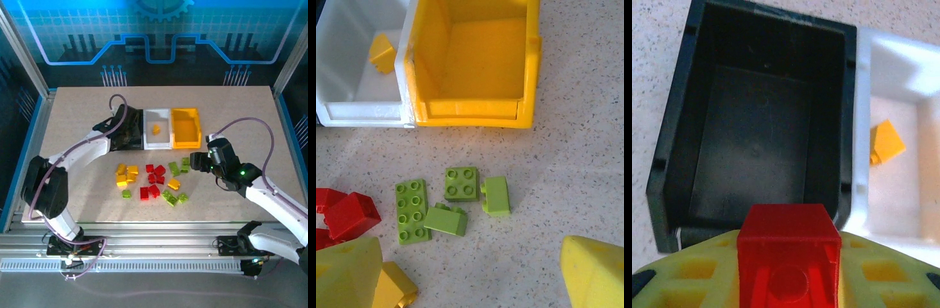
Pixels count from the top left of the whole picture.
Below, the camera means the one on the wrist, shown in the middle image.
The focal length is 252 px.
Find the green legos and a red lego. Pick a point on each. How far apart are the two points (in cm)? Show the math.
Green legos: at (460, 183), depth ≈ 24.5 cm
Red lego: at (352, 215), depth ≈ 24.5 cm
Difference in the image plane ≈ 11.1 cm
Depth difference = 24.5 - 24.5 = 0.0 cm
Total distance = sqrt(difference in the image plane^2 + depth difference^2) = sqrt(11.1^2 + 0.0^2) = 11.1 cm
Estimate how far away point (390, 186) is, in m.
0.282
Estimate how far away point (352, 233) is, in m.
0.252
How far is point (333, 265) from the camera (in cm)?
6.9
